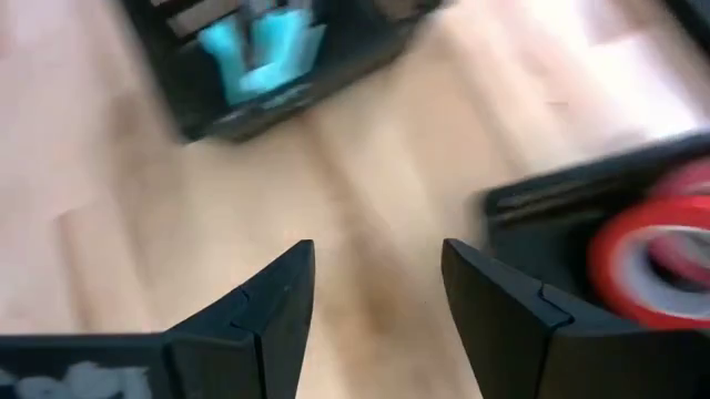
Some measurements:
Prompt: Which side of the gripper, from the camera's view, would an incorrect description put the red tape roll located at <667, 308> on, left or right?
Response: left

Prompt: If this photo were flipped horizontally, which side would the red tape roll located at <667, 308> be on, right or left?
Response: left

